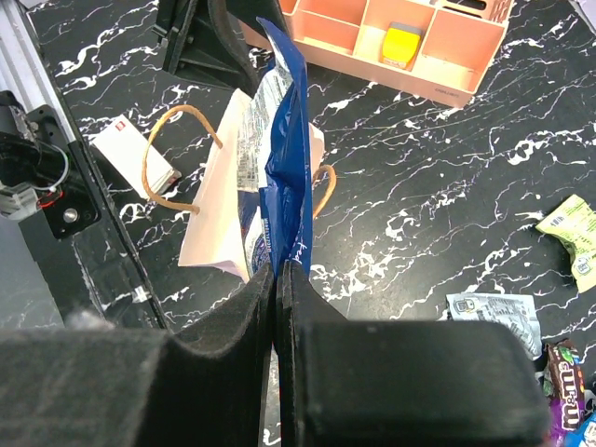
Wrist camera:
Q: How far back from the lens is the paper bag located at <216, 219>? Round it.
A: 28 cm
Q: Need depth of the spot at <581, 157> from the camera. Round it.
A: 48 cm
Q: Would the peach organiser located at <446, 86> be more than 99 cm from the camera in this shot?
A: nope
Q: checking depth order, the blue snack packet located at <286, 158> or the spot at <536, 20> nearer the camera?
A: the blue snack packet located at <286, 158>
Q: How much distance separates the camera from the spot at <514, 312>? Round it.
A: 43 cm
Q: Is the camera more than 30 cm away from the spot at <343, 248>?
A: yep
Q: The spot at <327, 16> closer than 30 cm to the lens?
A: nope
Q: How far is the spot at <327, 16> to the peach organiser located at <446, 86>? Round it.
A: 18 cm
